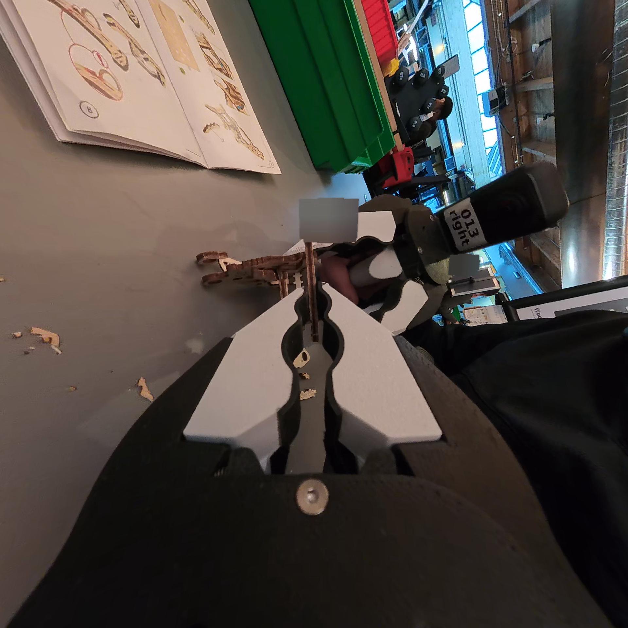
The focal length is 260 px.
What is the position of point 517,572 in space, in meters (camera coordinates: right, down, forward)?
(0.031, 0.040, 0.041)

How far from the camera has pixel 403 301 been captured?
20.0 centimetres

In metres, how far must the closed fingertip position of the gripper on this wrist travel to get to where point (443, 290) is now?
0.140

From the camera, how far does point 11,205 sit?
94mm

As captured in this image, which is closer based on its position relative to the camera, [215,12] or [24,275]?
[24,275]

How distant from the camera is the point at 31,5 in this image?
10.2 centimetres

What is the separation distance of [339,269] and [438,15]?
7145mm

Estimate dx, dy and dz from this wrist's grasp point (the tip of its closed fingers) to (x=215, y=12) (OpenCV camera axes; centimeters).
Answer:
(-9.3, -26.9, 9.7)

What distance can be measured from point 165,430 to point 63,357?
65mm

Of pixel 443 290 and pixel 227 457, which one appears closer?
pixel 227 457

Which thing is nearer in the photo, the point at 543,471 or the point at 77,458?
the point at 77,458

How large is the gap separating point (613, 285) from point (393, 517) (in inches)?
32.70

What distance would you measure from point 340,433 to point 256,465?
0.024m

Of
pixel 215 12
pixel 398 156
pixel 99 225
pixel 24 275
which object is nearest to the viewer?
pixel 24 275

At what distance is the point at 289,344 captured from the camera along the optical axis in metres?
0.098

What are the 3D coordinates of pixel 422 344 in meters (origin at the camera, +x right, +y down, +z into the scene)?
(0.166, 0.046, 0.404)

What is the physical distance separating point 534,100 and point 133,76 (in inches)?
280.73

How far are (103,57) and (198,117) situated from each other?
0.063 meters

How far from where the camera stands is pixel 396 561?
42 mm

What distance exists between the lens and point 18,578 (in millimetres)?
76

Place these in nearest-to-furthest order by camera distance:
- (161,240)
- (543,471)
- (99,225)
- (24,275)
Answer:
(24,275) < (99,225) < (161,240) < (543,471)

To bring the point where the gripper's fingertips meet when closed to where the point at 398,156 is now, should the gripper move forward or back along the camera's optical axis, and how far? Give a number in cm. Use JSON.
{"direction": "forward", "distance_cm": 203.5}

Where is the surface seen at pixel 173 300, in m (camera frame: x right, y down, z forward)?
(-0.074, -0.007, 0.139)

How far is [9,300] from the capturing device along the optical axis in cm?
8.8

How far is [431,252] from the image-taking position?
0.743 feet

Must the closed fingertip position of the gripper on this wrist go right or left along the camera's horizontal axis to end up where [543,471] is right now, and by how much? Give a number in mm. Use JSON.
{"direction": "right", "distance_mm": 190}

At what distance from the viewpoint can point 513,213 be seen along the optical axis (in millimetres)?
183
